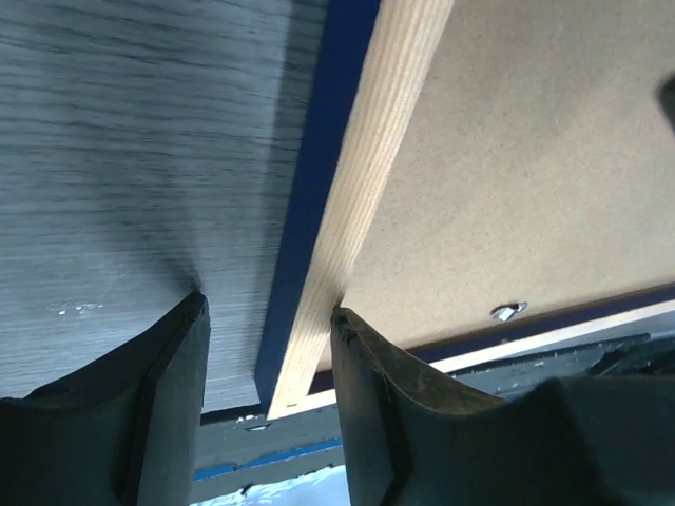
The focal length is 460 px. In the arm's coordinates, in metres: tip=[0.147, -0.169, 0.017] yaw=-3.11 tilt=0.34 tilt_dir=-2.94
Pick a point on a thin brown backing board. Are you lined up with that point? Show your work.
Thin brown backing board: at (547, 210)
Going straight down, the gripper lands at: (259, 286)
Gap right in the image ~ 0.119 m
Gap up in the image ~ 0.003 m
Image right, in the arm's axes = (cos(yaw), sin(yaw)) = (cos(-3.11), sin(-3.11)) = (-1.000, -0.032)
Image up, in the arm's axes = (-sin(yaw), cos(yaw)) = (0.032, -1.000)
Move = gap right * image right + gap up * image up = 0.119 * (-1.000, -0.032) + 0.003 * (0.032, -1.000) = (-0.119, -0.007) m
Goal = tip + move = (0.147, -0.169) + (-0.119, -0.007) = (0.028, -0.176) m
Length of the move = sqrt((-0.119)**2 + (-0.007)**2) = 0.119 m
Lined up (within 0.02 m)? 0.119 >= 0.02, so no
